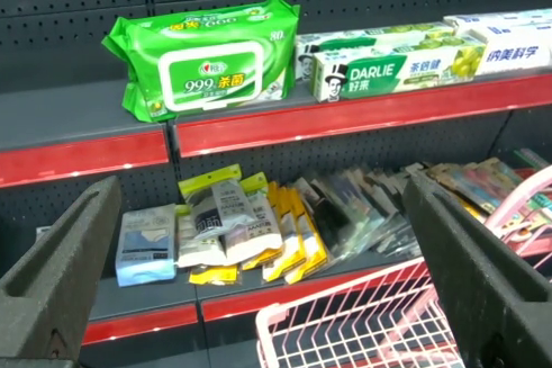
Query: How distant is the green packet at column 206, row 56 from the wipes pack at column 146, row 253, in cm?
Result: My estimate is 50.0 centimetres.
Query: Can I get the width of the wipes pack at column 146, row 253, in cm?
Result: 11.9 centimetres or so.
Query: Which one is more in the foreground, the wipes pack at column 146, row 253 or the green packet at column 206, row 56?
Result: The green packet.
